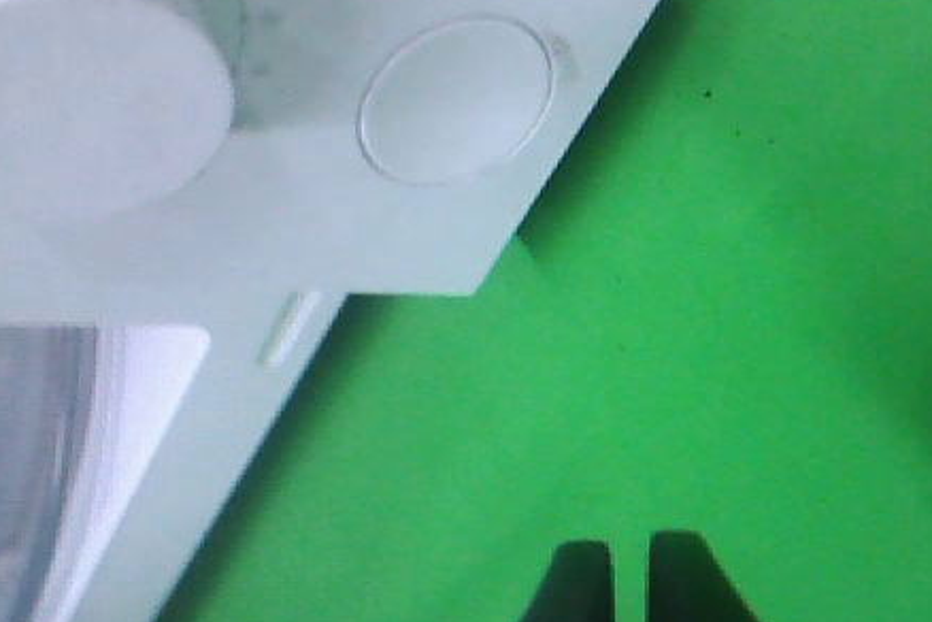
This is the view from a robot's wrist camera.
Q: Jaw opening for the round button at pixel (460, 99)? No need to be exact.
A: ~3 centimetres
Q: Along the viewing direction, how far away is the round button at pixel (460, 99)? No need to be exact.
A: ~16 centimetres
